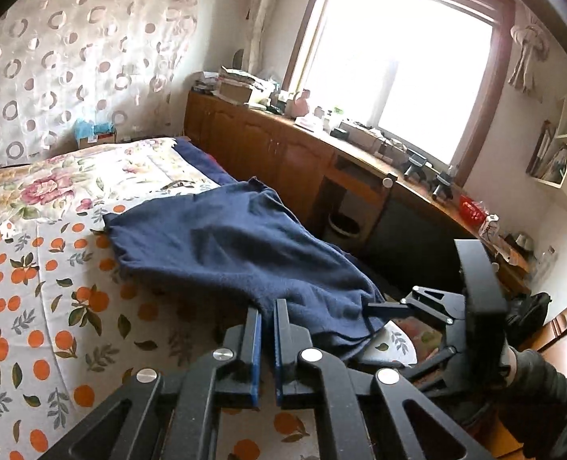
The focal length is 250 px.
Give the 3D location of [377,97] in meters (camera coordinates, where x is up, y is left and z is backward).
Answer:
(0.920, -0.657, -1.448)

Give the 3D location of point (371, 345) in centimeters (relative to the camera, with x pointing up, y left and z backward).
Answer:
(-13.5, -10.6, -25.8)

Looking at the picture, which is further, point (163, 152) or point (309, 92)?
point (309, 92)

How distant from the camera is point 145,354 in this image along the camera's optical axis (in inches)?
6.80

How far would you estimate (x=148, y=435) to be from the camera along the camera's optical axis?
4.2 centimetres

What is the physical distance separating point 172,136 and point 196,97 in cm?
42.2

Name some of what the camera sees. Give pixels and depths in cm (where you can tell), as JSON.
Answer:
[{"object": "floral quilt", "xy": [74, 178], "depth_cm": 74.0}, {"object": "navy blue garment", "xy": [234, 250], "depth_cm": 27.4}, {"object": "orange-print sheet", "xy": [34, 298]}, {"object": "wooden cabinet", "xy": [274, 150], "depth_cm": 151.6}]

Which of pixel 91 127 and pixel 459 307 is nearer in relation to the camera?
pixel 459 307

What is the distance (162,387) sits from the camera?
0.060 m

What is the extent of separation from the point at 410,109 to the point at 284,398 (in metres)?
1.751

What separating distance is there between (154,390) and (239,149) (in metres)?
1.763

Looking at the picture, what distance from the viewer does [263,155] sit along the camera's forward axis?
1580mm

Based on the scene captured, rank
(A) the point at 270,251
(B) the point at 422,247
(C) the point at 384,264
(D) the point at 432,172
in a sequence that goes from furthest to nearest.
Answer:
(D) the point at 432,172 → (C) the point at 384,264 → (B) the point at 422,247 → (A) the point at 270,251

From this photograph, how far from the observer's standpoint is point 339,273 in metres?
0.275

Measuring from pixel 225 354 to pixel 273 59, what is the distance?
2.179m

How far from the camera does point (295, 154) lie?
56.62 inches

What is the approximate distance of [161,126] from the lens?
5.923 ft

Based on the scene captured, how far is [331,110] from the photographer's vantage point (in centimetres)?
154.9
